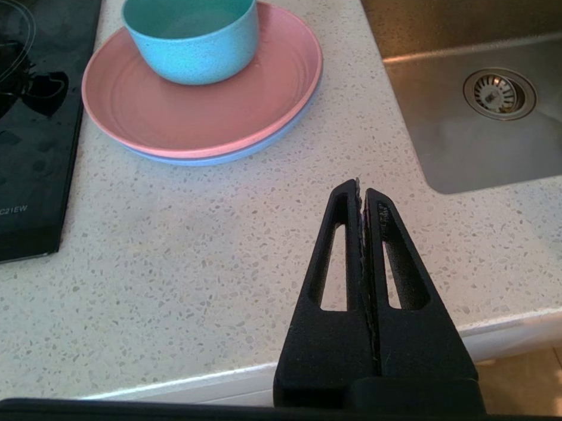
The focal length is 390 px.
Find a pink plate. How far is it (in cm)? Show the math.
Pixel: (174, 120)
Opposite edges: (85, 107), (321, 63)
Size in pixels = √((321 - 85)² + (107 - 63)²) = 240 px
True size ≈ 19.8 cm
Depth = focal length × true size / size in pixels = 390 × 19.8 / 240 = 32.2 cm
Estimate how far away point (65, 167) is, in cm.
32.6
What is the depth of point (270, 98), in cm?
34.9
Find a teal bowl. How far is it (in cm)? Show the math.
Pixel: (206, 41)
Opposite edges: (132, 38), (258, 38)
Size in pixels = 258 - 132 = 126 px
True size ≈ 10.3 cm
Depth = focal length × true size / size in pixels = 390 × 10.3 / 126 = 31.9 cm
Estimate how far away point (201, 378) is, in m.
0.247
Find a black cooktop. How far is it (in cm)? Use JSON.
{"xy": [15, 35], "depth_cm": 41.9}
